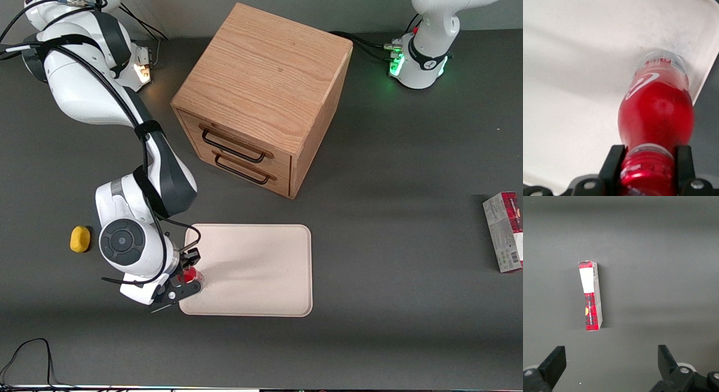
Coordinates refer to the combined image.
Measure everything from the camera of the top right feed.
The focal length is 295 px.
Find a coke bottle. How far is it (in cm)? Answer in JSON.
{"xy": [653, 108], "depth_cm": 15.8}
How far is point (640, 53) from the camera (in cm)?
31.1
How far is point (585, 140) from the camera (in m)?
0.327
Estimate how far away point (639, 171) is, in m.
0.114
